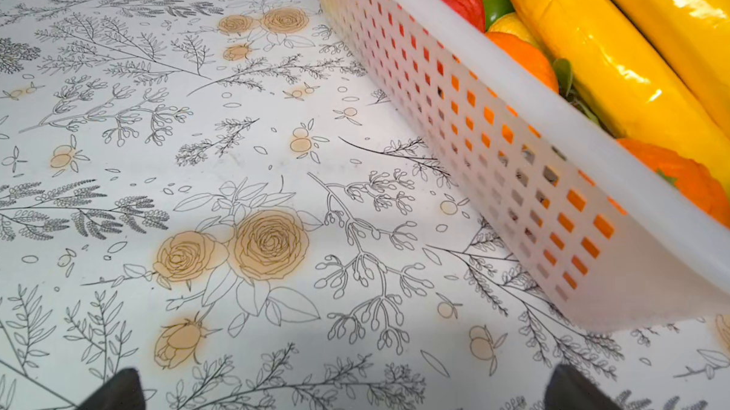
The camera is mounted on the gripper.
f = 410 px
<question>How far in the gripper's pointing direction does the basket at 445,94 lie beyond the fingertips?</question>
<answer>11.1 cm</answer>
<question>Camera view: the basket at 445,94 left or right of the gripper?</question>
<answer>right</answer>
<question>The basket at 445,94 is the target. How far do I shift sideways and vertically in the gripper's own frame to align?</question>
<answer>4.5 cm right, 3.1 cm up</answer>
